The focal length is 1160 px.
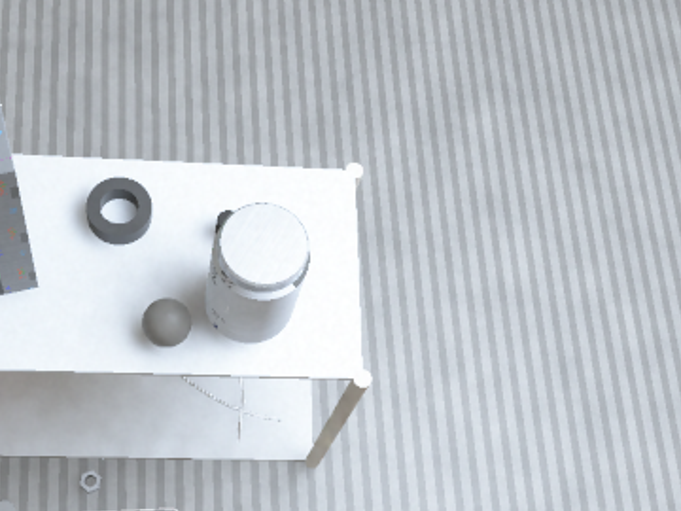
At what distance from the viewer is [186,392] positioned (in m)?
1.229

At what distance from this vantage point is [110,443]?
1195 mm

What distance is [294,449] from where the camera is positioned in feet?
4.018

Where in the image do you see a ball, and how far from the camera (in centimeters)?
(167, 322), 91.0 centimeters

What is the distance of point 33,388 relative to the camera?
3.950 feet

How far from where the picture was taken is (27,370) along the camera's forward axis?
36.08 inches
